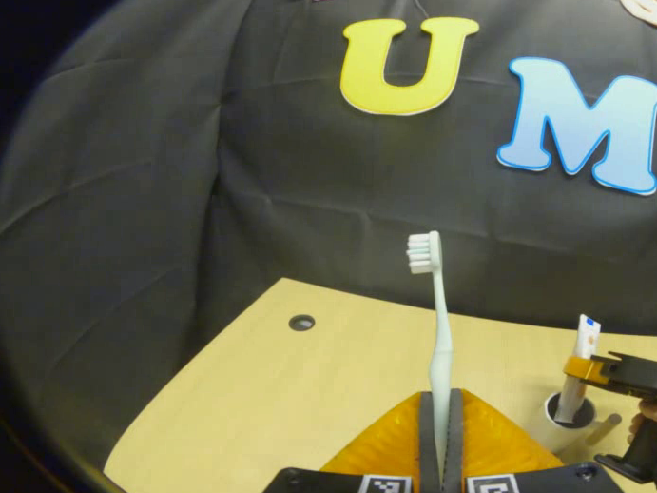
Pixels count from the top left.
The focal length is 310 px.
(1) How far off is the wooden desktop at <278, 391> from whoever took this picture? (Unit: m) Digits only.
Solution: 0.503
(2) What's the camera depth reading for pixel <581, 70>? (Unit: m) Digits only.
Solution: 0.404
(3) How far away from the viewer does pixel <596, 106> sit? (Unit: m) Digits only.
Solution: 0.410
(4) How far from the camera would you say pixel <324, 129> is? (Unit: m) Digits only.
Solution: 0.750
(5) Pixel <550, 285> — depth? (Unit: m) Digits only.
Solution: 0.588
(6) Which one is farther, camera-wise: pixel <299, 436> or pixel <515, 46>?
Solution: pixel <515, 46>
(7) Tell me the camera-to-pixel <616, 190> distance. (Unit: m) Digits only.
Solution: 0.435
